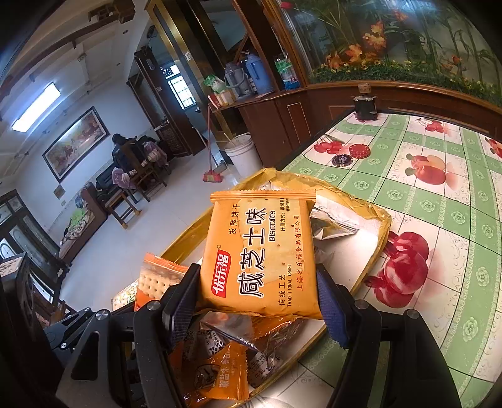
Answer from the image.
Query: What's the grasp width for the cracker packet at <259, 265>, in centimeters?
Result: 6.6 centimeters or so.
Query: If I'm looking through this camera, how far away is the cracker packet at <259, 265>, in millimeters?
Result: Its depth is about 108 millimeters.
